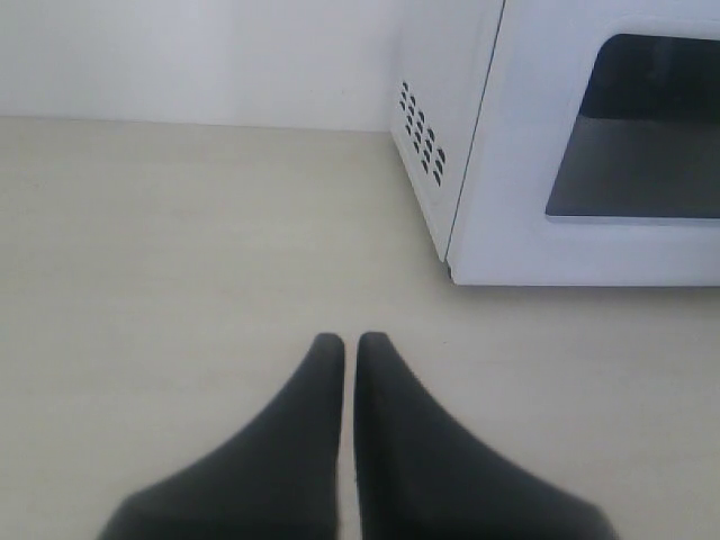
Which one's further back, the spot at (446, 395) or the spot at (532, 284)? spot at (532, 284)
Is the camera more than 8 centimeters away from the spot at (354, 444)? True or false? true
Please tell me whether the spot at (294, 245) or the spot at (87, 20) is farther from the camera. spot at (87, 20)
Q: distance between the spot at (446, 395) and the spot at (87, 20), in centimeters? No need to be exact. 49
